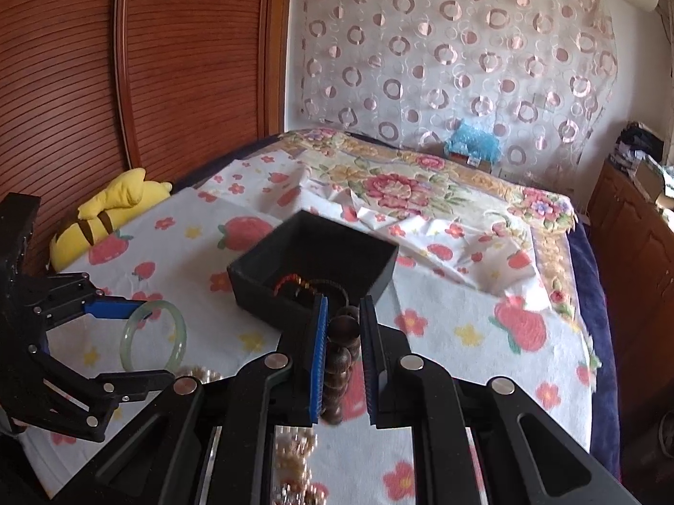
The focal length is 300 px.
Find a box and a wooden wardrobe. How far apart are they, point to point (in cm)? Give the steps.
Box: pixel (311, 247), depth ≈ 36.2 cm
Wooden wardrobe: pixel (122, 80), depth ≈ 62.0 cm
Gap across the image ≈ 79.2 cm
Depth gap = 62.0 - 36.2 = 25.8 cm
Straight-line distance = sqrt(gap across the image^2 + depth gap^2) = sqrt(79.2^2 + 25.8^2) = 83.3 cm
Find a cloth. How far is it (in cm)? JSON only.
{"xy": [175, 251], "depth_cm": 35.9}
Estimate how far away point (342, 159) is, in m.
1.313
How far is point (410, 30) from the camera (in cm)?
161.7
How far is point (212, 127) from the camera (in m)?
1.082
